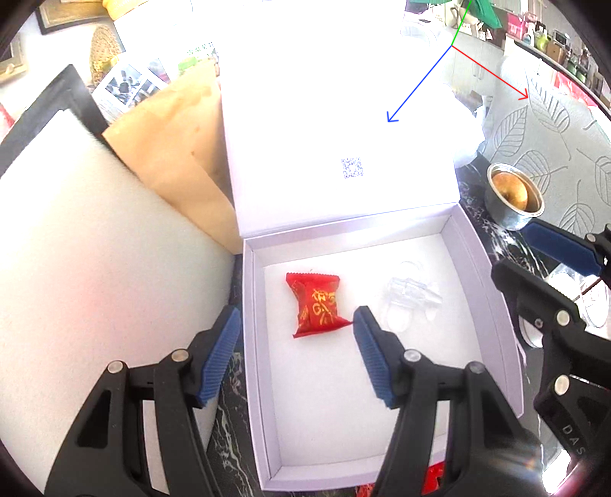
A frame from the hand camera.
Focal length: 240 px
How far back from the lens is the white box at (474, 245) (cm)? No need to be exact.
I'd estimate 18 cm.
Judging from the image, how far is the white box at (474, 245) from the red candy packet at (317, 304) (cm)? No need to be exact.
Somewhere around 16 cm.
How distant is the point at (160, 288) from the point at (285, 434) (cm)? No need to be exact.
It comes to 16 cm.
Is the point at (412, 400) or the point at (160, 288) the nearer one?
The point at (412, 400), by the look of it.
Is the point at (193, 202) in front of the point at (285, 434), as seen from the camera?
no
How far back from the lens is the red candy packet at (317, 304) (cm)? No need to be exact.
The camera is 18 cm from the red candy packet at (317, 304).
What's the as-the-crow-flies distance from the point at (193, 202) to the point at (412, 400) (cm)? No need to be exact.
Straight line: 23 cm.
